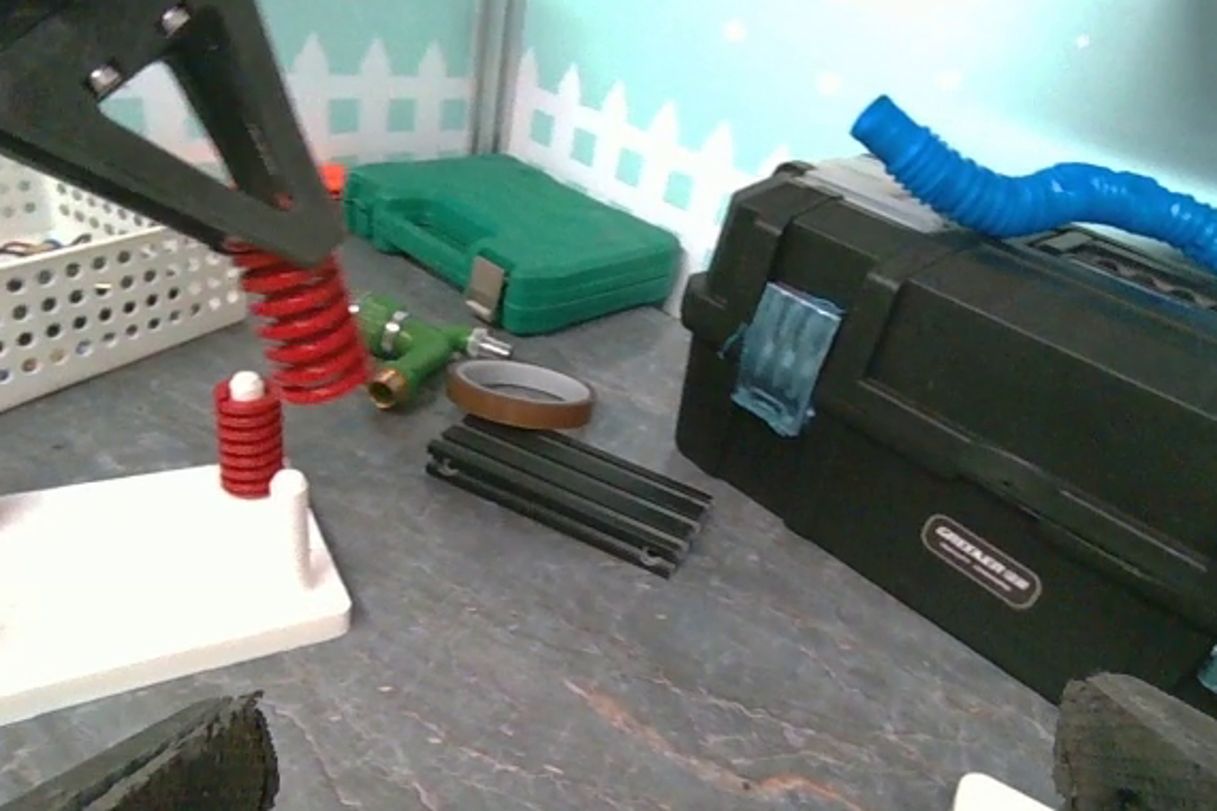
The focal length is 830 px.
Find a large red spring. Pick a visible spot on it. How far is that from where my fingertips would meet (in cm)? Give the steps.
Where the fingertips would meet: at (640, 730), depth ≈ 9.6 cm
Large red spring: at (319, 353), depth ≈ 24.4 cm
Ahead = object depth - fingertip depth = 24.4 - 9.6 = 14.8 cm
Right of the fingertips ≈ -9.3 cm
Down from the fingertips ≈ -6.0 cm
Distance = sqrt(ahead^2 + right^2 + down^2) = sqrt(14.8^2 + (-9.3)^2 + (-6.0)^2) = 18.5 cm
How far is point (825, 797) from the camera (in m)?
0.34
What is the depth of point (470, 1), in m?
0.77
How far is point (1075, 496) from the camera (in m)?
0.35
